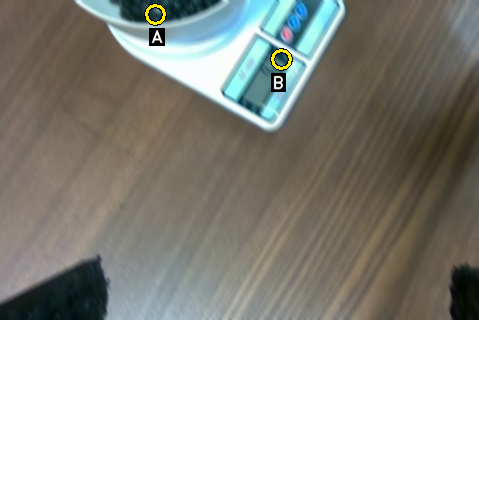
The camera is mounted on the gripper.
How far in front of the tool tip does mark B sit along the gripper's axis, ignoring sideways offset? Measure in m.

Approximately 0.282 m

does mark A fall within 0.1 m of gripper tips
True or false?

False

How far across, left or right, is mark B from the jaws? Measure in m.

Left: 0.006 m

